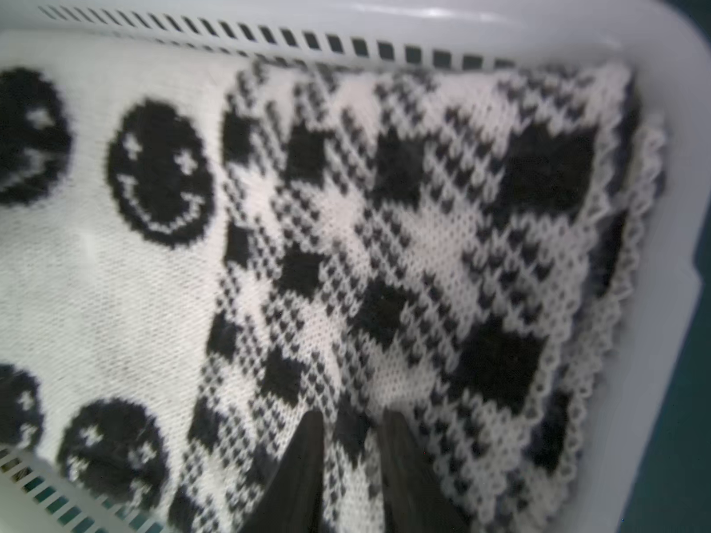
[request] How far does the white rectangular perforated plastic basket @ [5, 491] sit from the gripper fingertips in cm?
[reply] 20.0cm
